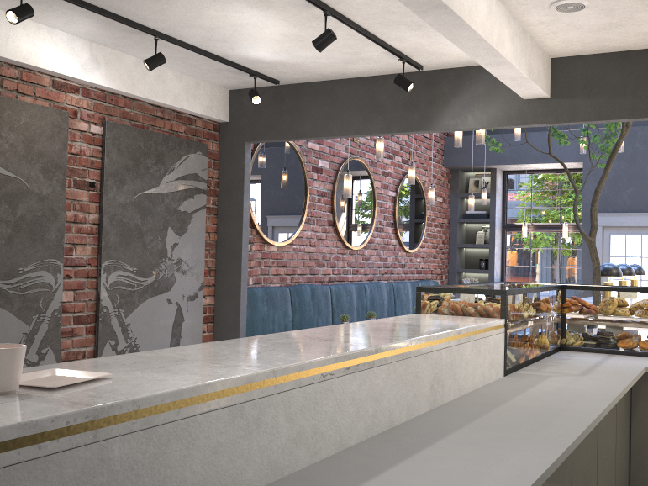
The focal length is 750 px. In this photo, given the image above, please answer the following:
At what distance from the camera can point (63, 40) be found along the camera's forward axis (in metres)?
5.37

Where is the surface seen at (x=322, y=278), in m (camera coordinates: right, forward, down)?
(-0.02, 8.81, 0.42)

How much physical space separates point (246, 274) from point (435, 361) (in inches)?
164

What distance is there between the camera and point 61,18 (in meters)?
5.07

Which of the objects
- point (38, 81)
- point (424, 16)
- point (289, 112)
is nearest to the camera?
point (424, 16)

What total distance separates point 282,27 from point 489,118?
1800mm

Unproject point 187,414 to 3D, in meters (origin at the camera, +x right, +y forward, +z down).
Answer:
(-0.30, 1.68, 0.38)

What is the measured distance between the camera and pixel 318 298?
8.38 m

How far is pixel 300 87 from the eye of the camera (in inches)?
262

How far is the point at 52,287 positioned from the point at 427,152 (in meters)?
7.38

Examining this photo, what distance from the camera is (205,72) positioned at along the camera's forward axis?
642 cm

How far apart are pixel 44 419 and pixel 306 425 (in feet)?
3.03

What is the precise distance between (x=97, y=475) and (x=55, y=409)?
6.1 inches

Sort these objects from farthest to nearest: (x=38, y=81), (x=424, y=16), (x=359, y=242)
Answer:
(x=359, y=242) > (x=38, y=81) > (x=424, y=16)

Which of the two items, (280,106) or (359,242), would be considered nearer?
(280,106)

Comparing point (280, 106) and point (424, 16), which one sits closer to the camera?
point (424, 16)

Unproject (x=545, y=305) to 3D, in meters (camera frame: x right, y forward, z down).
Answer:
(1.40, 4.66, 0.40)

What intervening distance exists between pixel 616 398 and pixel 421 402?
41.3 inches

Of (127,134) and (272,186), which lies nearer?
(127,134)

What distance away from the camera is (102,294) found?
19.0 feet

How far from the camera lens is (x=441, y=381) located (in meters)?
3.06

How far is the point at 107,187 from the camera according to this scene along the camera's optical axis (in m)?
5.82

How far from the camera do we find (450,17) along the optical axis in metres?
3.81
